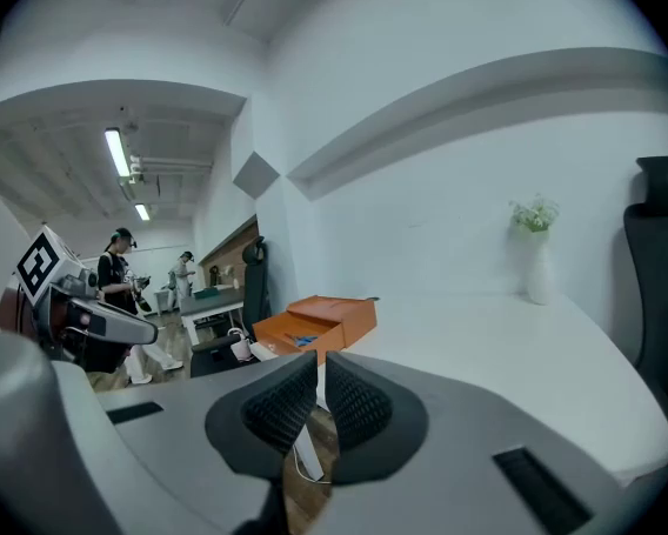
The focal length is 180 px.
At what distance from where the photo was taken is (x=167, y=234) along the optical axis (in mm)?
4470

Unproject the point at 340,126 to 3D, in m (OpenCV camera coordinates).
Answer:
(0.045, -0.715, 0.757)

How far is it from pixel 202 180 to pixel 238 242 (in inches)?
112.31

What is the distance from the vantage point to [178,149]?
2311 mm

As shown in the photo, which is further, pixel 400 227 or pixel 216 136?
pixel 216 136

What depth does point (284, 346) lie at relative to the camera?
1.402 feet

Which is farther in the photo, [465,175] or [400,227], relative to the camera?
[400,227]

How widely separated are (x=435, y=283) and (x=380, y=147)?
754 mm

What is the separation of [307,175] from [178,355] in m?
3.137

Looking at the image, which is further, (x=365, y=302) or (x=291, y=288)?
(x=291, y=288)

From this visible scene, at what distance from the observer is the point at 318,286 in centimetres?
122.6

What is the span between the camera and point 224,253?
313.6cm

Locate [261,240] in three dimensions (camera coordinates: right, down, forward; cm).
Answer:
(-53.6, -20.1, 124.3)

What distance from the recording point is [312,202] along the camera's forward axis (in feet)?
4.057

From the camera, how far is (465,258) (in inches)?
26.79

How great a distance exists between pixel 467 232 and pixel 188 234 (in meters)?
7.085

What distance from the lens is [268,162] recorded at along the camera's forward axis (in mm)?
1022

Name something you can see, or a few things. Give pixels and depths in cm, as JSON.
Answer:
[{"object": "box", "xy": [315, 322], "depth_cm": 58.8}]
